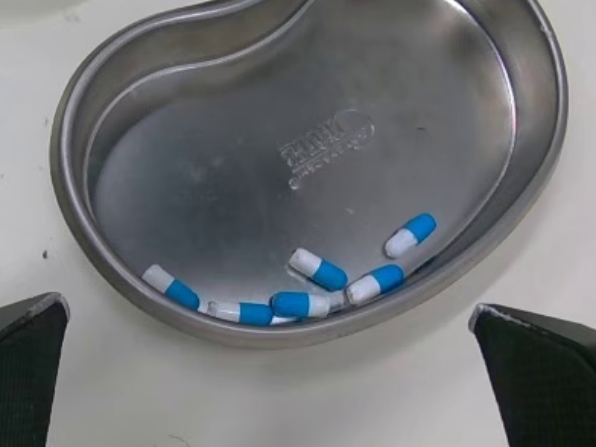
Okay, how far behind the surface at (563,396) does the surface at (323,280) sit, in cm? Roughly 10.9 centimetres farther from the camera.
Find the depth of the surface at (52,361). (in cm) Close to 8.8 centimetres.
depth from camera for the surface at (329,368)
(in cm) Somewhere near 17.8 centimetres.
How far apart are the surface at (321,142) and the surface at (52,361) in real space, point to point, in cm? 13.4 centimetres or so.
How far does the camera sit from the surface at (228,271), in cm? Approximately 18.1 centimetres.
